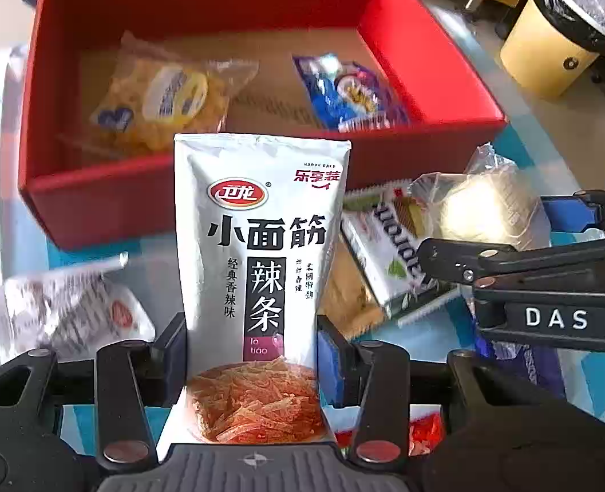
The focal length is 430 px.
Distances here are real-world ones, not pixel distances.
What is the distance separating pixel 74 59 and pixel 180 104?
0.122m

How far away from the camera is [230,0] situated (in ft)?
0.954

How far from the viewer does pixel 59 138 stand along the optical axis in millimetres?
213

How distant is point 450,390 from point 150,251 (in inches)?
7.34

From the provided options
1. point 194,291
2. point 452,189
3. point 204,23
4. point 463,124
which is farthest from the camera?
point 204,23

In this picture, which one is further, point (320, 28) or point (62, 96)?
point (320, 28)

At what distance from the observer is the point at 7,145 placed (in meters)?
0.230

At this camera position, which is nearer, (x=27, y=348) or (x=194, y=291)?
(x=194, y=291)

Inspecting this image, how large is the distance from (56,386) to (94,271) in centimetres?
14.5

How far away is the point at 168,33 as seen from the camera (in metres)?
0.296

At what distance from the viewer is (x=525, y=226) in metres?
0.174

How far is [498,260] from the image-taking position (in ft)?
0.464

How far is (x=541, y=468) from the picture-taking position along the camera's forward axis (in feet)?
0.179

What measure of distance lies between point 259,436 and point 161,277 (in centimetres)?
13.0

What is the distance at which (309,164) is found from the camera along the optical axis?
15.1 centimetres

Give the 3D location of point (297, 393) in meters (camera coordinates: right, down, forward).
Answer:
(-0.001, 0.046, 0.129)

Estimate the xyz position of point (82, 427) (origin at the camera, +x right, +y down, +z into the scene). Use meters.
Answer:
(-0.109, 0.095, 0.183)
